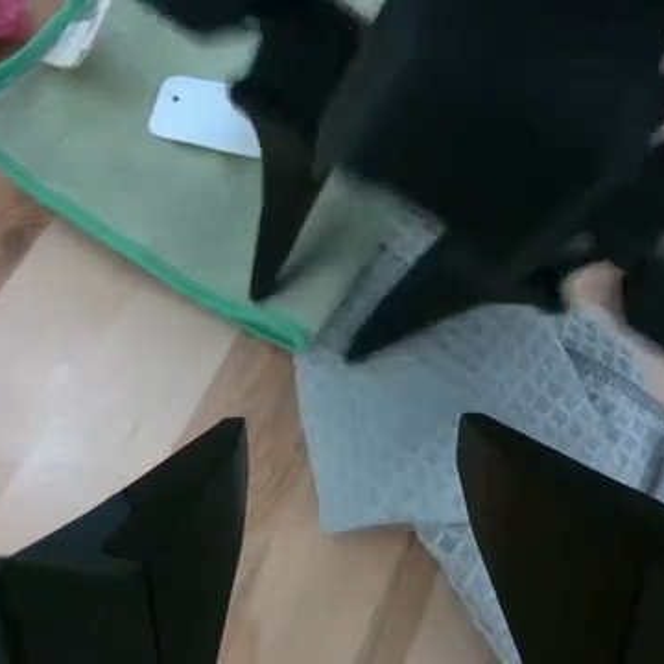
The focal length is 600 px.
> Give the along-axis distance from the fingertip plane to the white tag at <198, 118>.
It's 16.9 cm.
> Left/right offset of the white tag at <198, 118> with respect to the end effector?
Just about 5.1 cm left.
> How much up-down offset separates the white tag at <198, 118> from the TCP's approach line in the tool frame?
The white tag at <198, 118> is 5.6 cm up.
